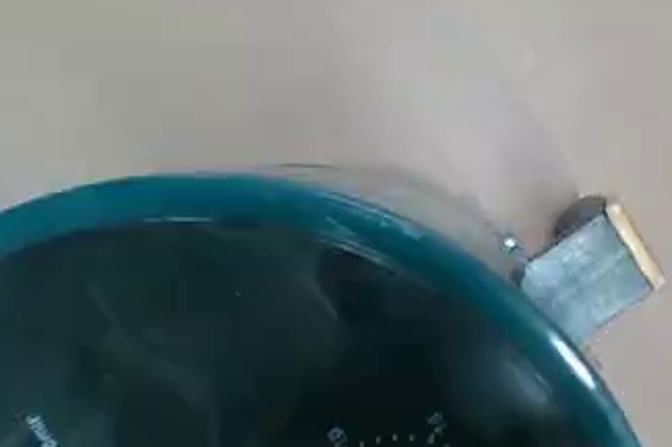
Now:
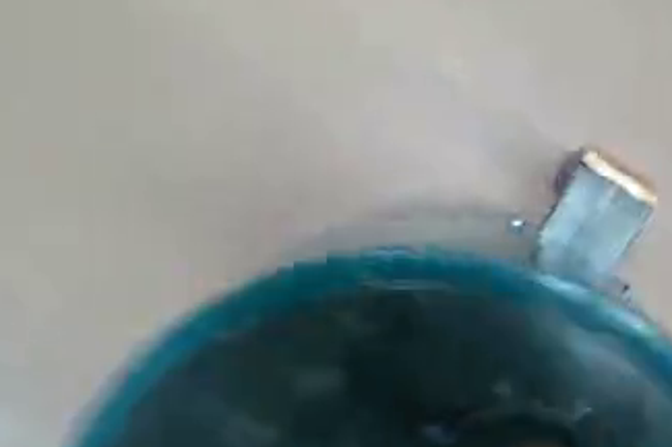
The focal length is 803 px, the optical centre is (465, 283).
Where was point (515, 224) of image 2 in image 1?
[508, 243]
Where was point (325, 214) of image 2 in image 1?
[314, 145]
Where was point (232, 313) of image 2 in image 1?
[166, 202]
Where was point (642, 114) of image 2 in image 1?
[670, 192]
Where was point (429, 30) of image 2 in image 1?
[501, 11]
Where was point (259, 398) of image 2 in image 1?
[154, 312]
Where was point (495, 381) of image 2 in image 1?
[429, 411]
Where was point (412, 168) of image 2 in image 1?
[422, 140]
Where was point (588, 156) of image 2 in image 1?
[611, 208]
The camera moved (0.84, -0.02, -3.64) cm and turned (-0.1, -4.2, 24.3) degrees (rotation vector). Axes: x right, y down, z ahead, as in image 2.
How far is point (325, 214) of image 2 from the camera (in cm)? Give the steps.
Same point in image 1: (314, 145)
Lens distortion: small
Without the rotation = (314, 145) rotated by (0.1, 4.2, -24.3) degrees = (330, 207)
Parallax in y = 207 − 214 = -7 px, too small to triangulate
Estimated depth ≈ 46.2 cm
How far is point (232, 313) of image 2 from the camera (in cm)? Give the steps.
Same point in image 1: (166, 202)
Lens distortion: small
Without the rotation = (166, 202) rotated by (0.1, 4.2, -24.3) degrees = (223, 318)
Parallax in x = 223 − 232 = -9 px, too small to triangulate
Estimated depth ≈ 20.5 cm
